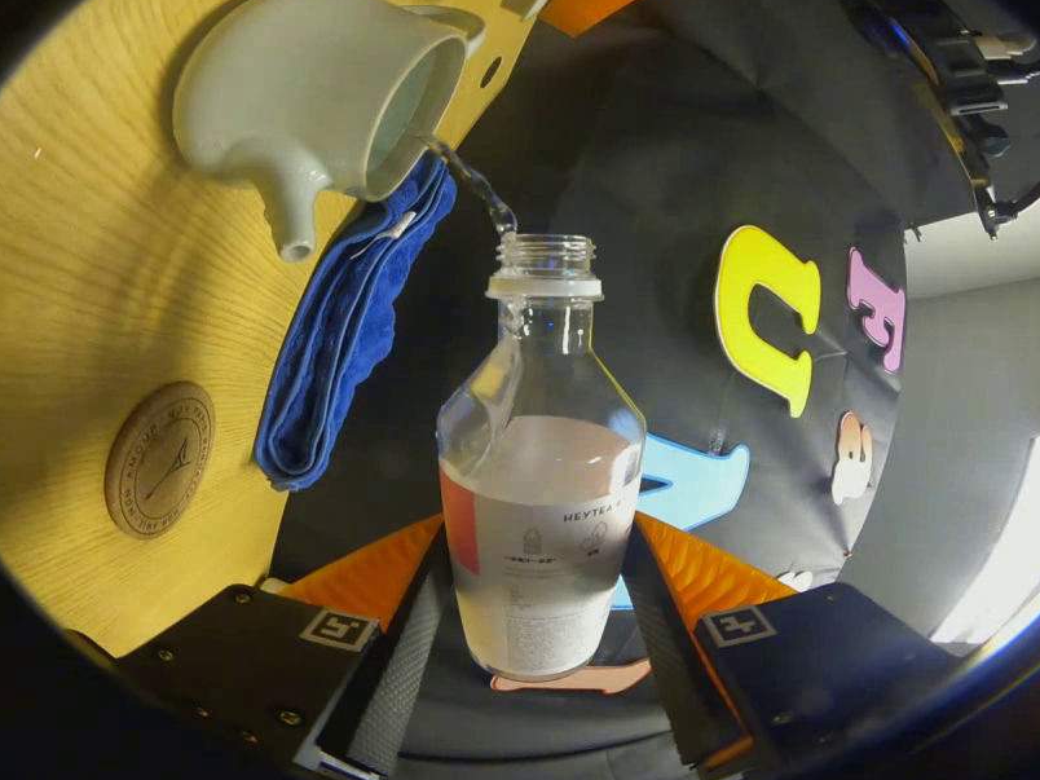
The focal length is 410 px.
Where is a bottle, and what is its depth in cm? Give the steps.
Location: (541, 431)
Edges: (438, 444), (639, 469)
Span in the image = sqrt((639 - 438)**2 + (469 - 444)**2) = 203 px
True span ~ 5.1 cm
Distance from the camera = focal length * true span / span in the image = 410 * 5.1 / 203 = 10.3 cm
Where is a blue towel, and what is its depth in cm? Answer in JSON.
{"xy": [340, 336], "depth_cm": 24.4}
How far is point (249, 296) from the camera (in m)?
0.168
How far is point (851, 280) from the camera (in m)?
0.680
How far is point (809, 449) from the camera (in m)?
0.670
